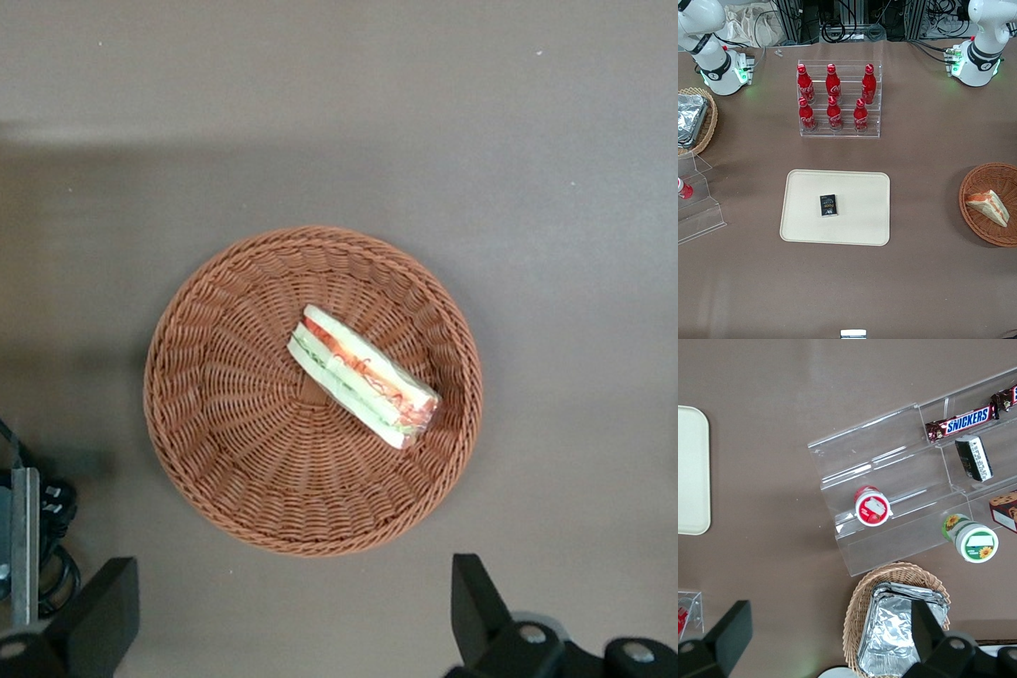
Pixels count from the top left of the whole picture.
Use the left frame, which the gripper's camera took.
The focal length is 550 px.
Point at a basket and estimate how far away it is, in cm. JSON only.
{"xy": [243, 425], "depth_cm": 51.5}
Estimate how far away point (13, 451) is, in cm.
52.3
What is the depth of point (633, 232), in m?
0.520
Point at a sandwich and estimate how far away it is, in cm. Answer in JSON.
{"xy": [362, 376], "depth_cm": 43.3}
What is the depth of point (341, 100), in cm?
49.6
